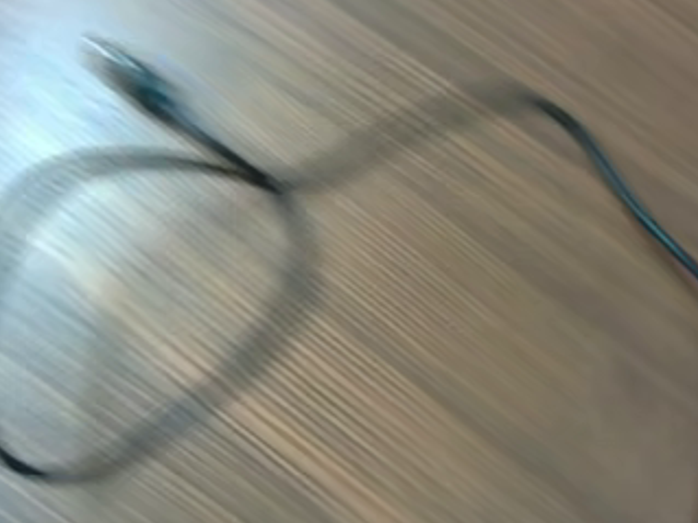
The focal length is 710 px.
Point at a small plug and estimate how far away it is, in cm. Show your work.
Location: (128, 75)
Opposite edges: (87, 41), (179, 114)
Apparent span = sqrt((179 - 87)^2 + (114 - 41)^2) = 117 px
Physical span: about 4.1 cm
Distance from the camera = focal length * physical span / apparent span = 710 * 4.1 / 117 = 24.9 cm
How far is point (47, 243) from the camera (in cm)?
23.4
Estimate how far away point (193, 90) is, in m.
0.242
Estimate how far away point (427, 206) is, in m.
0.243
